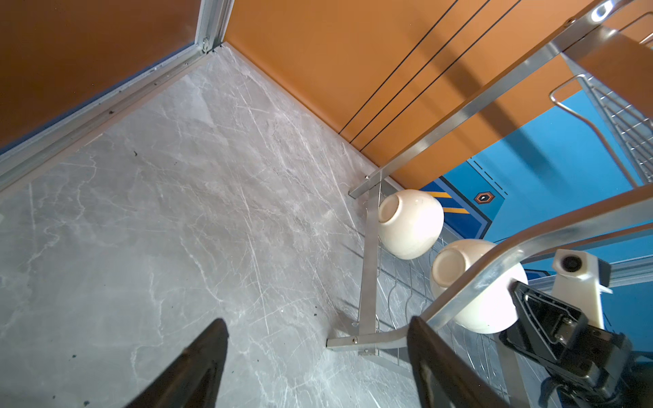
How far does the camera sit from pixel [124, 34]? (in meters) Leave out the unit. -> 0.293
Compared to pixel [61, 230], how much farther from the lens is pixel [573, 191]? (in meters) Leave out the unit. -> 0.341
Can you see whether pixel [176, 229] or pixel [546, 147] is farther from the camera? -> pixel [546, 147]
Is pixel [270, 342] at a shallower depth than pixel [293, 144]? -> yes
